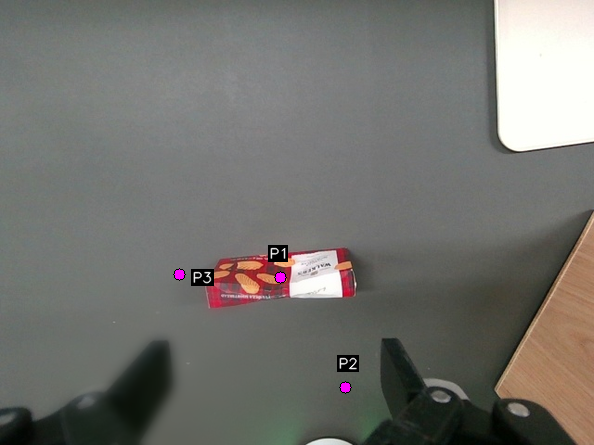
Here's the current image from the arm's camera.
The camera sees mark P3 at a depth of 606 millimeters.
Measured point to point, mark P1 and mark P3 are 199 millimeters apart.
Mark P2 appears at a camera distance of 641 millimeters.
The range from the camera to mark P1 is 512 millimeters.
